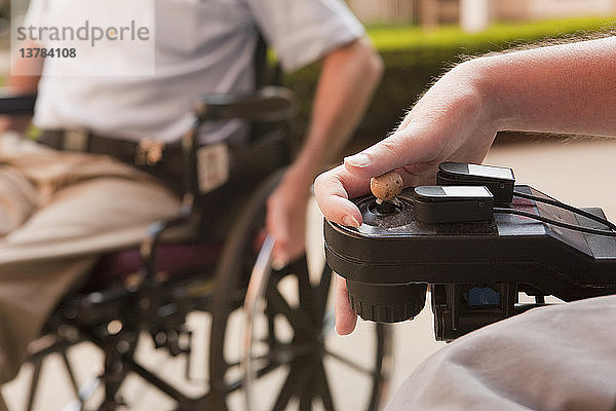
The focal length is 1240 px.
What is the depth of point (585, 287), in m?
1.314
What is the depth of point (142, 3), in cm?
228.7
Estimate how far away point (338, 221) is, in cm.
130.3
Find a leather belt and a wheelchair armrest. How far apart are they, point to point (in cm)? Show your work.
Leather belt: pixel (124, 152), depth ≈ 231.0 cm
Wheelchair armrest: pixel (249, 106), depth ≈ 217.5 cm
Difference across the image ≈ 25.1 cm
Depth difference = 231.0 - 217.5 = 13.5 cm
Distance = sqrt(difference across the image^2 + depth difference^2) = sqrt(25.1^2 + 13.5^2) = 28.5 cm
